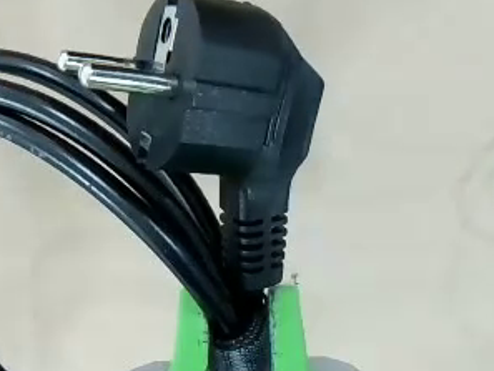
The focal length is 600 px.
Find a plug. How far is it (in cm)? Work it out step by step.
Location: (222, 92)
Opposite edges: (168, 170), (303, 61)
Size in the image = √((303 - 168)² + (170 - 61)²) = 174 px
Actual size ≈ 3.8 cm
Distance = focal length × actual size / size in the image = 600 × 3.8 / 174 = 13.1 cm
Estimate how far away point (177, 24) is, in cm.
12.4
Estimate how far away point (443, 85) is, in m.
0.30
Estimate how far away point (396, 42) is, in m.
0.29
